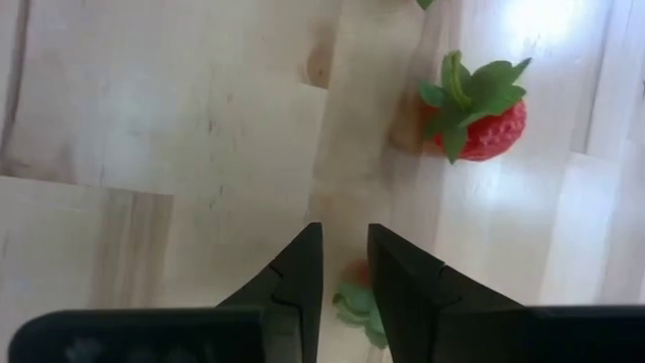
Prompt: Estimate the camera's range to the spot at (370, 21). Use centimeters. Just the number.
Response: 12.1

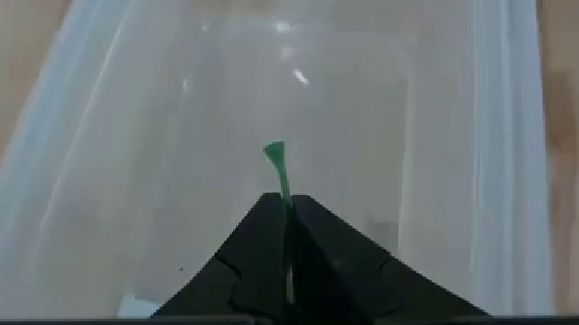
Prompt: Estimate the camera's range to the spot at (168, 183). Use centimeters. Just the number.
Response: 16.2

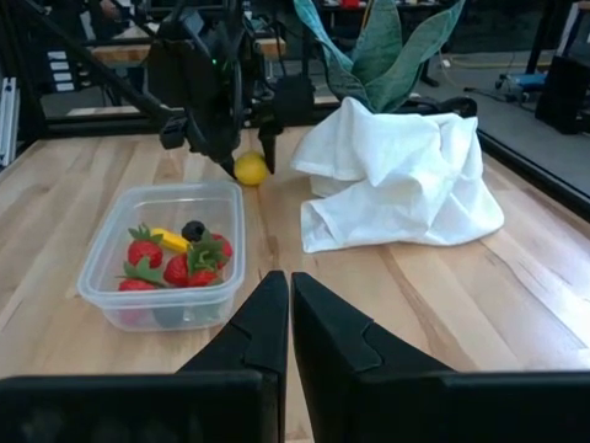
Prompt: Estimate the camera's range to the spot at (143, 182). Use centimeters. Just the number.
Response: 51.9

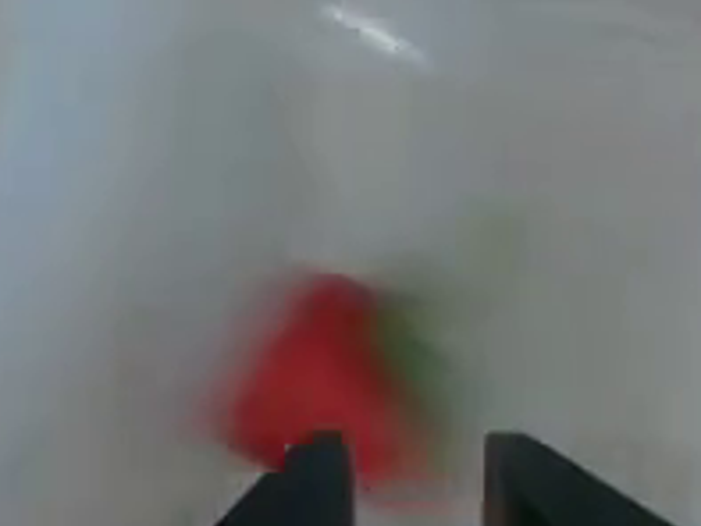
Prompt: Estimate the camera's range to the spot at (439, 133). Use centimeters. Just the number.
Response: 19.9

